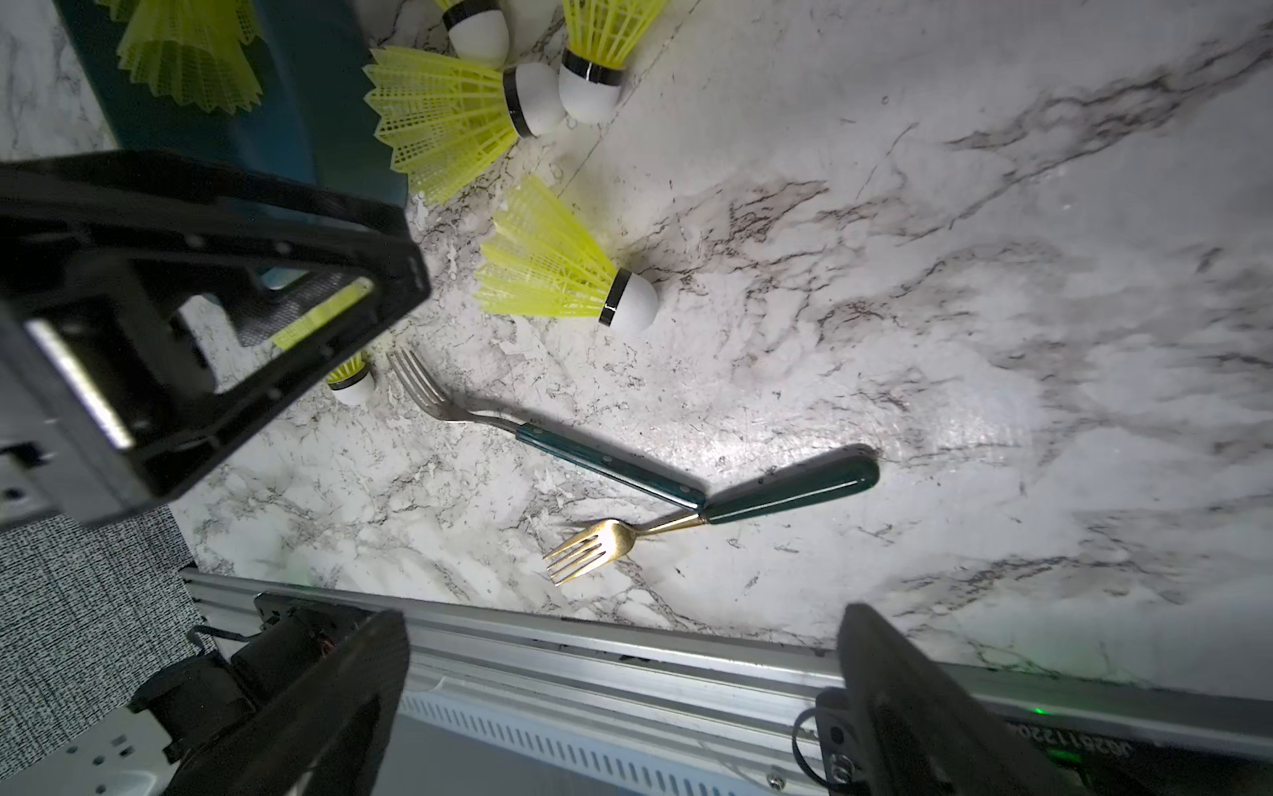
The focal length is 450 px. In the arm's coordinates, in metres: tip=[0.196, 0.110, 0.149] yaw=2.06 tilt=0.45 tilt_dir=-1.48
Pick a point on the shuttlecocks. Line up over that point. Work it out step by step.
Shuttlecocks: at (551, 268)
Going straight down, the gripper lands at: (741, 414)
Gap right in the picture ~ -0.079 m
Gap up in the picture ~ 0.066 m
Picture right, in the arm's axes = (cos(yaw), sin(yaw)) = (cos(2.06), sin(2.06)) = (-0.470, 0.883)
Picture up, in the arm's axes = (-sin(yaw), cos(yaw)) = (-0.883, -0.470)
Move = gap right * picture right + gap up * picture up = -0.079 * (-0.470, 0.883) + 0.066 * (-0.883, -0.470) = (-0.021, -0.101) m
Target = tip + move = (0.196, 0.110) + (-0.021, -0.101) = (0.175, 0.009) m
Length of the move = sqrt((-0.021)**2 + (-0.101)**2) = 0.103 m
Lined up before the move (within 0.02 m)? 0.103 >= 0.02, so no
